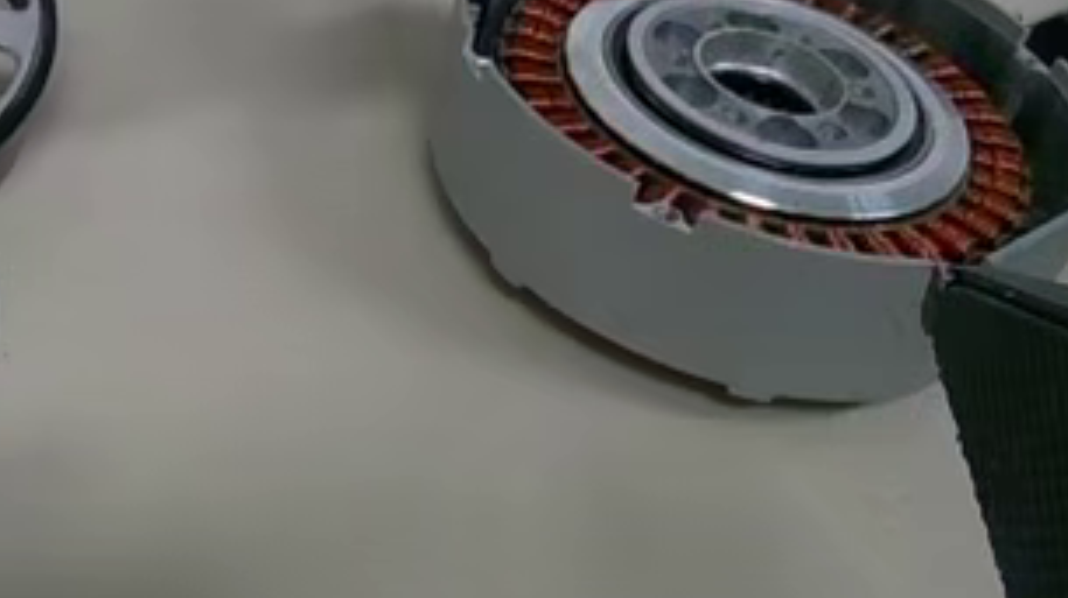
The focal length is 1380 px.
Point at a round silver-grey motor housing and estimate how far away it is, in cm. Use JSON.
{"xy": [751, 99], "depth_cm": 20.2}
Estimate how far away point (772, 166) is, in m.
0.180
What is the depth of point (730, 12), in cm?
21.3
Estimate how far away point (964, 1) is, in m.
0.217
